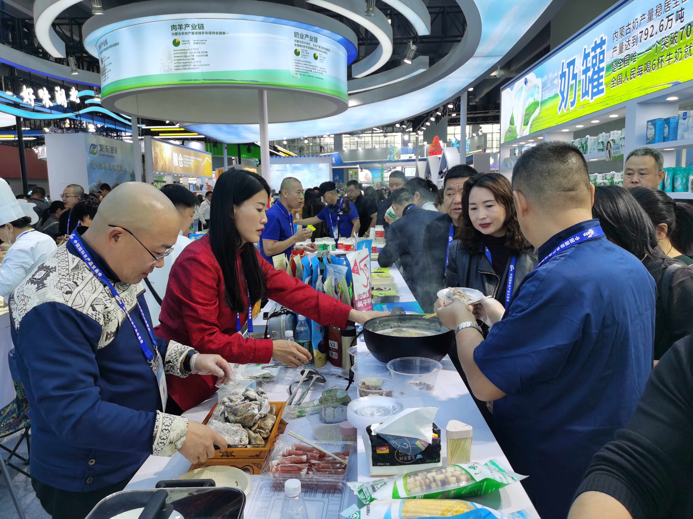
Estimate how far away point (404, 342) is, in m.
1.596
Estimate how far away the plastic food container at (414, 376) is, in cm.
157.2
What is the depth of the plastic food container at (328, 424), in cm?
150.9
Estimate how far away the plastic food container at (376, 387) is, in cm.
152.1
